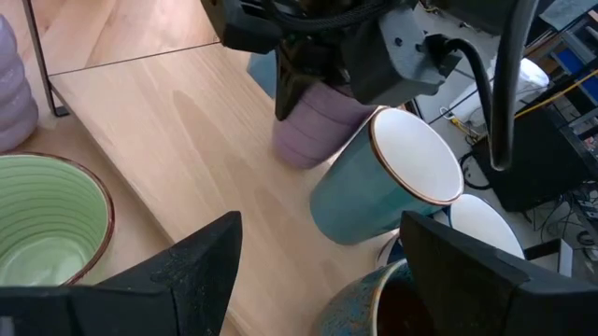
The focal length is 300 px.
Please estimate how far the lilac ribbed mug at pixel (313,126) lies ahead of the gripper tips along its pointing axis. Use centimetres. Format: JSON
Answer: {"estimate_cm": 17.7}
